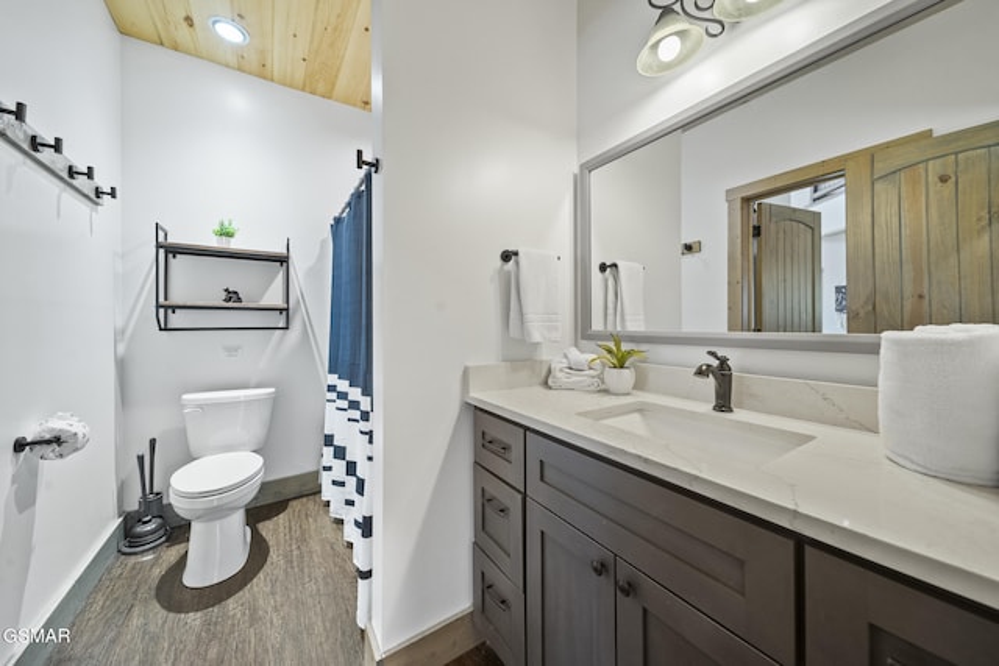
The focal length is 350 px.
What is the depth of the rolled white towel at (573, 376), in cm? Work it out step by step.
Endpoints: (547, 374), (602, 377)
True span ≈ 21.2 cm
Apparent span = sqrt((602 - 547)^2 + (377 - 374)^2) = 55 px
Depth = focal length * true span / apparent span = 350 * 21.2 / 55 = 134.9 cm
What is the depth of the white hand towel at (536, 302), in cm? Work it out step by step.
Endpoints: (535, 250), (536, 343)
True span ≈ 36.2 cm
Apparent span = sqrt((536 - 535)^2 + (343 - 250)^2) = 93 px
Depth = focal length * true span / apparent span = 350 * 36.2 / 93 = 136.2 cm
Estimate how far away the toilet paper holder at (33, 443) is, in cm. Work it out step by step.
Endpoints: (12, 446), (61, 438)
True span ≈ 15.2 cm
Apparent span = sqrt((61 - 12)^2 + (446 - 438)^2) = 50 px
Depth = focal length * true span / apparent span = 350 * 15.2 / 50 = 106.4 cm
